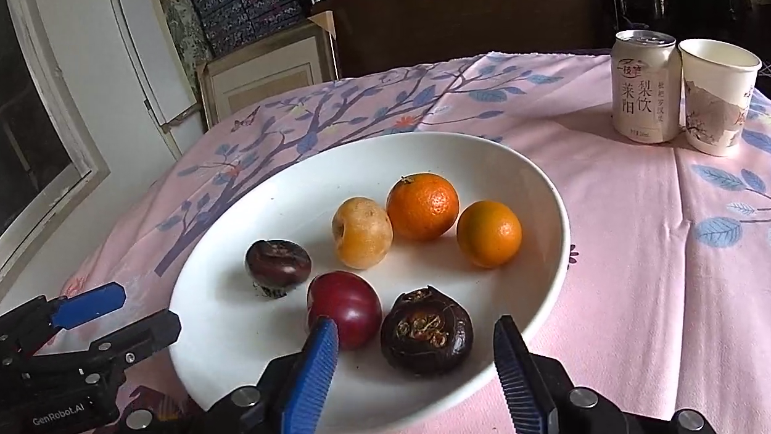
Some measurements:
Suppose a light puff of air blows the big orange near [422, 202] slightly toward the camera's left. Do the big orange near [422, 202] and the paper cup end up further apart or closer together?
=> Further apart
After applying np.flipud to the image, which would appear lower, the paper cup or the big orange near [422, 202]?
=> The paper cup
Suppose a calibration error shifted a marker from the big orange near [422, 202] to the paper cup. In which direction is the shift, right or left?
=> Right
If a loop walks image rows from top to bottom, which of the big orange near [422, 202] or the paper cup does it hit first?
=> The paper cup
